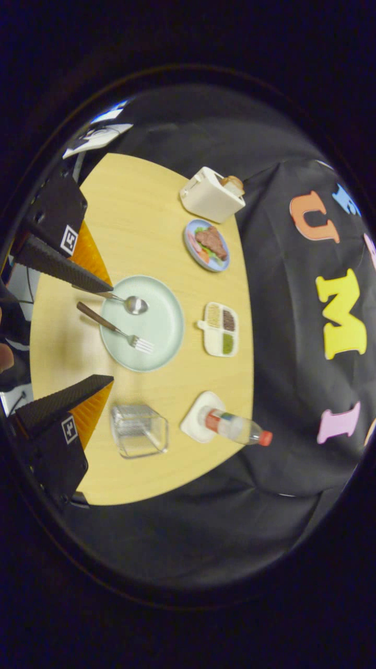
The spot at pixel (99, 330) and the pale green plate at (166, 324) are 170 millimetres apart.
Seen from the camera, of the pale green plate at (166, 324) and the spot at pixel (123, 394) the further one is the pale green plate at (166, 324).
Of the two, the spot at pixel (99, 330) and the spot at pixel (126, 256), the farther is the spot at pixel (126, 256).
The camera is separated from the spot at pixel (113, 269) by 302 millimetres.
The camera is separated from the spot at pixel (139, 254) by 344 millimetres.
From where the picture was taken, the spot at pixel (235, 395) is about 544 millimetres away.
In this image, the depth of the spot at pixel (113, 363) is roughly 296 millimetres.
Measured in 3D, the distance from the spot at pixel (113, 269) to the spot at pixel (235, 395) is 567 millimetres.
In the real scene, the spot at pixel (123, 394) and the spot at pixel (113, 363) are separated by 66 millimetres, point to point.
